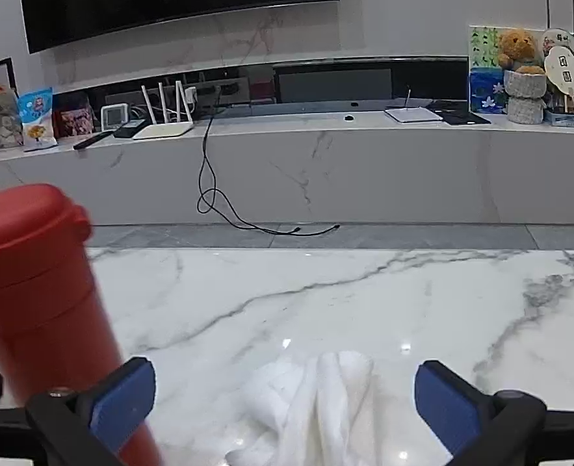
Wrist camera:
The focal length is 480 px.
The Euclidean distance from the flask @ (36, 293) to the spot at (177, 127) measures 154 cm.
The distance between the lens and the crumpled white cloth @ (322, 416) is 27 cm.
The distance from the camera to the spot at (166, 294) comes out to 46 cm.
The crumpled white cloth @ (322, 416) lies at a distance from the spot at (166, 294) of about 24 cm.
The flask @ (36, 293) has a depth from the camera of 18 cm.
